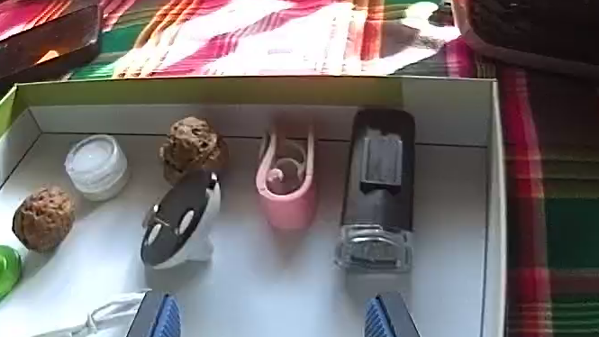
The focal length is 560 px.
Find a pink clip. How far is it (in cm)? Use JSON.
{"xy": [288, 162], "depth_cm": 22.0}
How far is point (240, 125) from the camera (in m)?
0.252
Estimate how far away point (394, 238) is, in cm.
17.8
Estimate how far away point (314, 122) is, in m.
0.237
